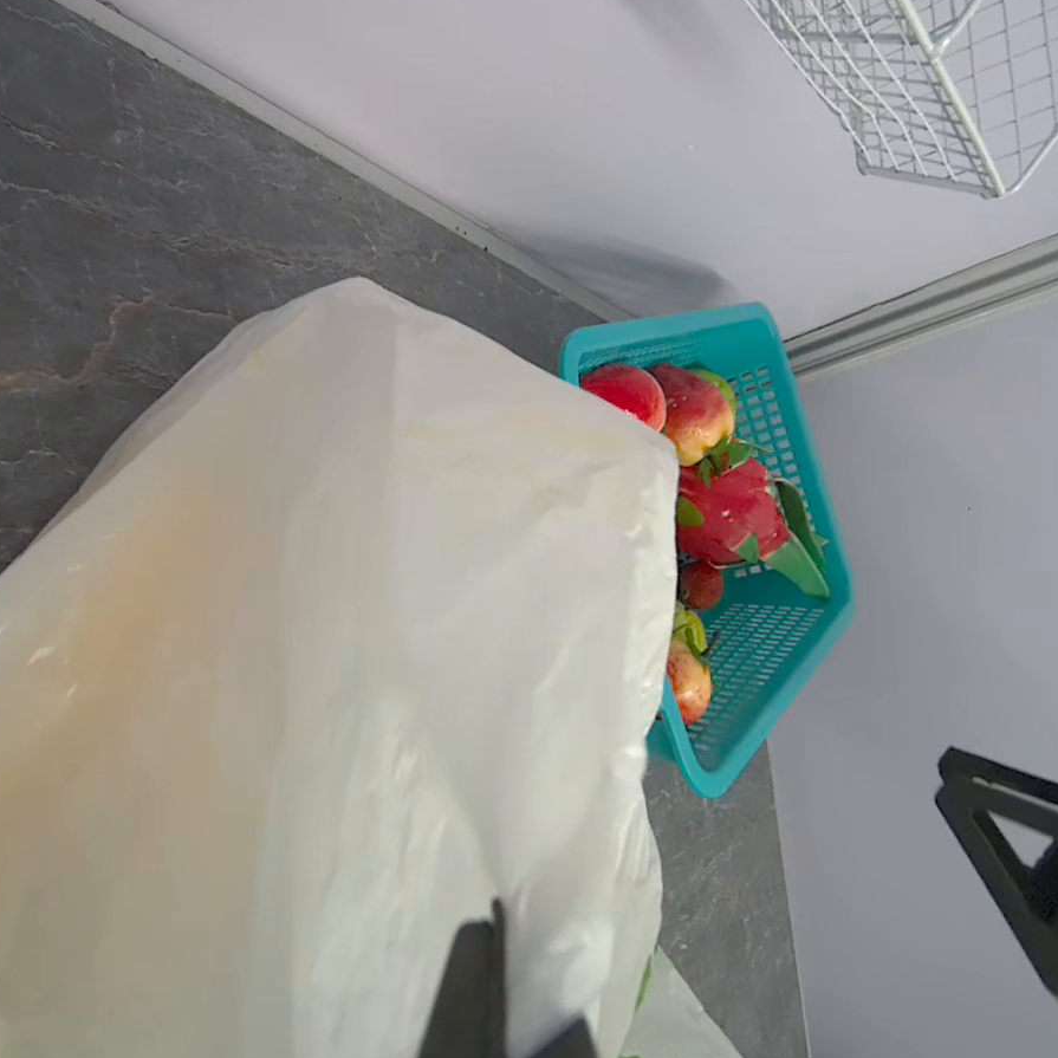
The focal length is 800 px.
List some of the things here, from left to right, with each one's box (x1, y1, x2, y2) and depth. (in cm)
teal plastic basket: [560, 305, 853, 798], 63.4 cm
red peach: [579, 364, 667, 430], 50.0 cm
red dragon fruit: [676, 456, 829, 599], 60.3 cm

